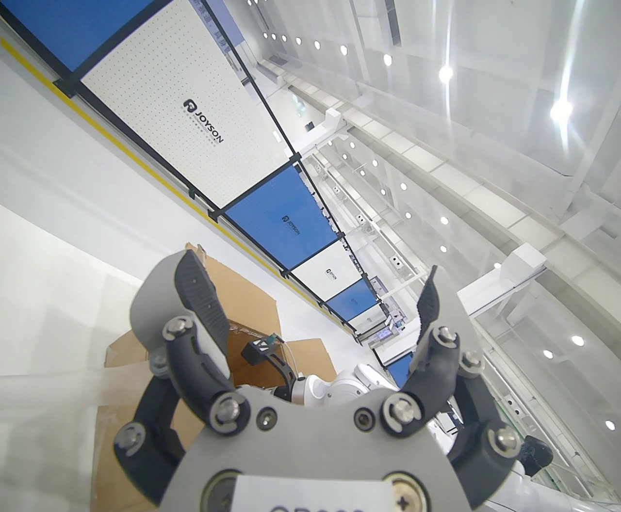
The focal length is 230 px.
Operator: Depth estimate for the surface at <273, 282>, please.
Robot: 306.7 centimetres
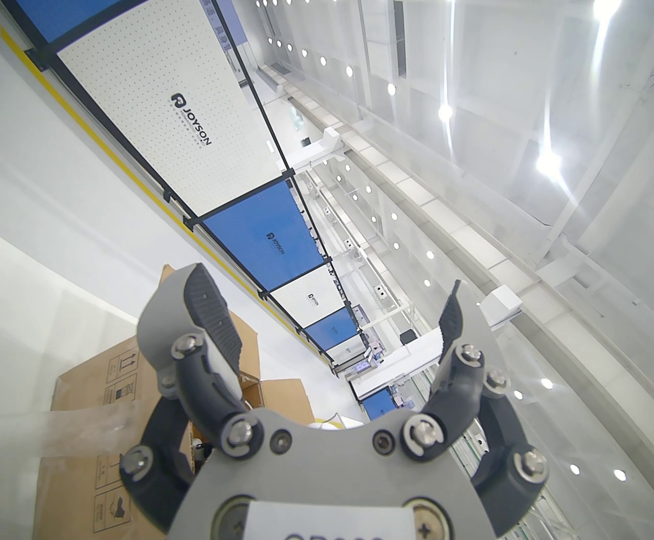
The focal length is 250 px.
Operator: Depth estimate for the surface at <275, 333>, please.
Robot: 328.5 centimetres
